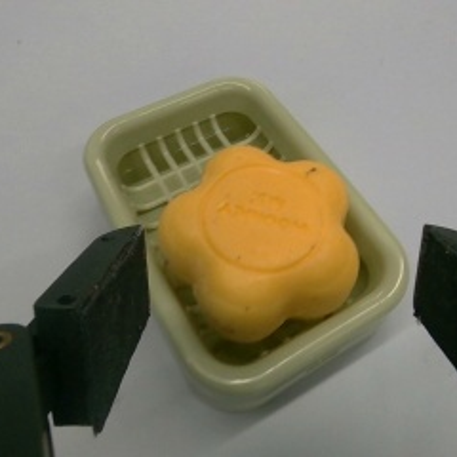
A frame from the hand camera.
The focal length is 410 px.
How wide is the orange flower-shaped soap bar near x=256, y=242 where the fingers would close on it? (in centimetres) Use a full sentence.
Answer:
Measured across, the orange flower-shaped soap bar near x=256, y=242 comes to 6.4cm.
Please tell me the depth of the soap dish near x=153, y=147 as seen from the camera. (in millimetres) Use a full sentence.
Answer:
The soap dish near x=153, y=147 is at a depth of 183mm.
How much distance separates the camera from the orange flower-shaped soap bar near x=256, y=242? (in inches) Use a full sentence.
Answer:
The orange flower-shaped soap bar near x=256, y=242 is at a depth of 4.9in.
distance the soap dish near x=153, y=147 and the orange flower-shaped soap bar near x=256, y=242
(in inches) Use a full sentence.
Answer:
The 3D distance between the soap dish near x=153, y=147 and the orange flower-shaped soap bar near x=256, y=242 comes to 3.3in.
